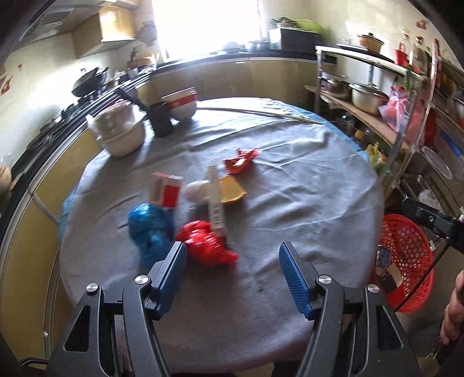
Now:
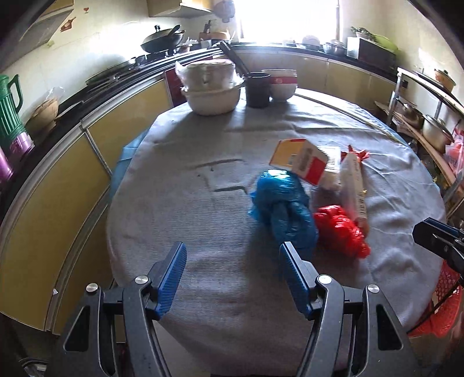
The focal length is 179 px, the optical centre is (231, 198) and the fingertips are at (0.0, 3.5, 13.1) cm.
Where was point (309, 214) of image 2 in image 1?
[160, 237]
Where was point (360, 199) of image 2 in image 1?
[214, 210]
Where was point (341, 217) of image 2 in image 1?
[194, 232]
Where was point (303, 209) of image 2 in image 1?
[155, 234]
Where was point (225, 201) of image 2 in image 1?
[124, 235]
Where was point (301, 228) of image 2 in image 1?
[151, 251]
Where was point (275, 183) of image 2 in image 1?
[135, 217]
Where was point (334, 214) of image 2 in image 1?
[189, 230]
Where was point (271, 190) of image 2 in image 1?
[133, 225]
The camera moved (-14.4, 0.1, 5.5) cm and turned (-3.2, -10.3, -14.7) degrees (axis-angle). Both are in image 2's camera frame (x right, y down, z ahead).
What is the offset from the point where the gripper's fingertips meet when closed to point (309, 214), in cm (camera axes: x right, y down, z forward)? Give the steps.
In image 1: (160, 237)
Lens distortion: too large to triangulate
Estimated depth: about 17.7 cm
Right of the camera: about 8.3 cm
Down from the camera: about 1.6 cm
Offset = (right, down, depth) - fingertips = (8.3, 1.6, 17.7) - (0.0, 3.5, 13.1) = (8.3, -1.9, 4.6) cm
Between the fingers? no
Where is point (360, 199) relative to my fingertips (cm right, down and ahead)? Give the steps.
In image 1: (214, 210)
Lens distortion: too large to triangulate
Estimated depth: about 18.3 cm
Right of the camera: about 16.3 cm
Down from the camera: about 0.0 cm
Offset = (right, down, depth) - fingertips = (16.3, 0.0, 18.3) - (0.0, 3.5, 13.1) = (16.3, -3.5, 5.2) cm
Between the fingers? no
